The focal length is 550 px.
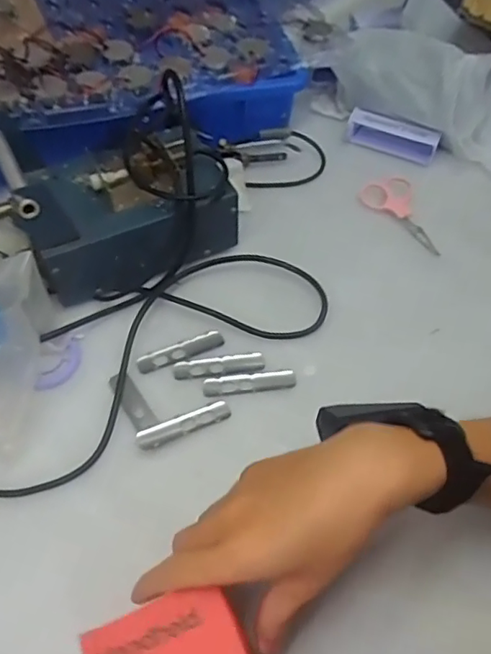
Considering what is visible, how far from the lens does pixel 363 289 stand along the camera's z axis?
0.529m

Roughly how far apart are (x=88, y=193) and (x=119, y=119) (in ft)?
0.293

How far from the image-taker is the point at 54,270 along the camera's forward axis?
0.473 meters

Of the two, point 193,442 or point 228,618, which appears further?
point 193,442

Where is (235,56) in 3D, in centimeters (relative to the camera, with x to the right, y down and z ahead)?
(-1.0, -27.0, 59.0)

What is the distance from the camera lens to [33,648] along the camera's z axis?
364 mm

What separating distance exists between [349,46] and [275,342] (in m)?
0.357

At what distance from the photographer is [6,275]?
414 millimetres

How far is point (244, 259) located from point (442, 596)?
334mm

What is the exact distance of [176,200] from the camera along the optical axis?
1.586ft

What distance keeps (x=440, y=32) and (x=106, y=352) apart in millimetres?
537

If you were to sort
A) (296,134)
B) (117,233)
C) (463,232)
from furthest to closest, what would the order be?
(296,134) → (463,232) → (117,233)

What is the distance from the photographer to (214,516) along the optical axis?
304 millimetres

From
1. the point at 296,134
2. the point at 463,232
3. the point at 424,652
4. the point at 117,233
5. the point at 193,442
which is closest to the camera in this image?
the point at 424,652

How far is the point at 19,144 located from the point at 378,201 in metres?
0.350

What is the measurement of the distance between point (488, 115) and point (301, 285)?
29.9 centimetres

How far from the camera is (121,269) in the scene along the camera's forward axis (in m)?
0.507

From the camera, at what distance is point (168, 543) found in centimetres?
39.5

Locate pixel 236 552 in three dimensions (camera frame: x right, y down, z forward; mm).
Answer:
(-5, 121, 287)

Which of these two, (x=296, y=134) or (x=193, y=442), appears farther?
(x=296, y=134)

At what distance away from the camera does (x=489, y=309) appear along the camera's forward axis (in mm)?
520

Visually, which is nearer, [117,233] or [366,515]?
[366,515]

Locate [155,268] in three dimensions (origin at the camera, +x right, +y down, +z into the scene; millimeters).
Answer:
(-84, -53, 526)
